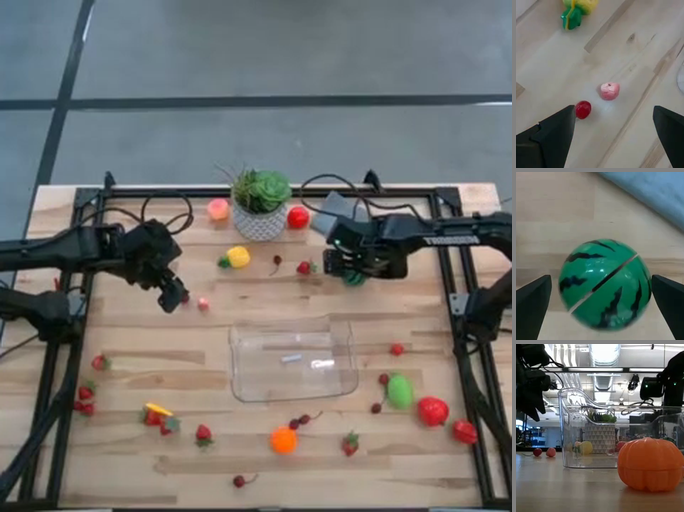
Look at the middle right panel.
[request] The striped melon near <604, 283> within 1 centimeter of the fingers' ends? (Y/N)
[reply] N.
